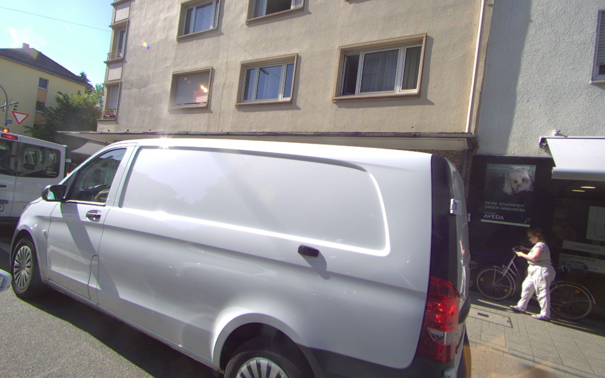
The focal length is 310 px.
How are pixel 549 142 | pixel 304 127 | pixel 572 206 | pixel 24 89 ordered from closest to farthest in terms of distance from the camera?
pixel 549 142
pixel 304 127
pixel 572 206
pixel 24 89

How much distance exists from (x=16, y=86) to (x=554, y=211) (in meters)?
50.1

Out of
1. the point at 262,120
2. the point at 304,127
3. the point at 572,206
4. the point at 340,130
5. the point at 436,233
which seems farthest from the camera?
the point at 572,206

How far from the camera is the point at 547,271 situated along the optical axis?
5242mm

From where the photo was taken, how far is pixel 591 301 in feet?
17.2

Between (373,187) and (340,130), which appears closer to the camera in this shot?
(373,187)

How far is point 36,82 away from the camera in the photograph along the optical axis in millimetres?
37434

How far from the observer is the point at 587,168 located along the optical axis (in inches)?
170

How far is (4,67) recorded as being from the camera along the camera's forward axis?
35.0m

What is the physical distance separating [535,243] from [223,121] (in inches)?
366

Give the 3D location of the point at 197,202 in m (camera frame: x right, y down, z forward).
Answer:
(-0.79, 0.03, 2.31)

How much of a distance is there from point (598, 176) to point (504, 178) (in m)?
2.11

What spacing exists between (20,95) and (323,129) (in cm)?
4470

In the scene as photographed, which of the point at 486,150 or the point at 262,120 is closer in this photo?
the point at 486,150

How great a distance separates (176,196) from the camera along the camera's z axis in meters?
2.43

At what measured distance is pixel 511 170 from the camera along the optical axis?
20.9ft

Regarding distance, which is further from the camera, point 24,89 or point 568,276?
point 24,89

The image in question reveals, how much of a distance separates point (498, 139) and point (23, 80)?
4908 centimetres

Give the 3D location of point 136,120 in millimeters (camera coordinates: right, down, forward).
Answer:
(-7325, -3253, 13581)

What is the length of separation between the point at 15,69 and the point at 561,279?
2001 inches

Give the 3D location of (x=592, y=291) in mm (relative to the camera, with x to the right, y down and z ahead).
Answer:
(4965, 1548, 5341)

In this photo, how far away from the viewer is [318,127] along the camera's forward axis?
347 inches

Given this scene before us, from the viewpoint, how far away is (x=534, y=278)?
5.44 meters
